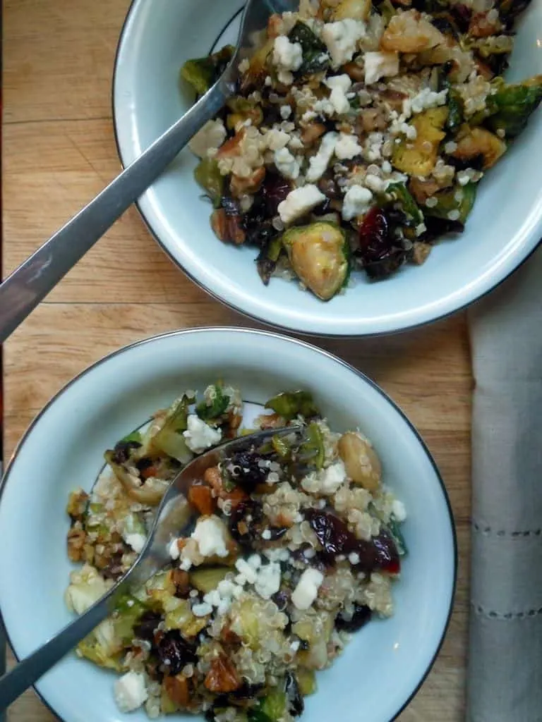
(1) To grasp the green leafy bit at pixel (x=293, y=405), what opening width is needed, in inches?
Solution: 0.4 inches.
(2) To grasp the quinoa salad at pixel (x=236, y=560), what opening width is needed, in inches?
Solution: 4.6 inches.
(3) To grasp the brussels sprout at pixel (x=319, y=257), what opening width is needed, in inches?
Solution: 0.8 inches.
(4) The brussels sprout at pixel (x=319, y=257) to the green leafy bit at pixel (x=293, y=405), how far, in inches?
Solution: 2.1 inches.
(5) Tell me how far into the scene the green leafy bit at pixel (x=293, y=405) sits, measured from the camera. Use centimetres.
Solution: 38.0 centimetres.
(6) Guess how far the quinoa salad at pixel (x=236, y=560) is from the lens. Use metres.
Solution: 0.375 metres.
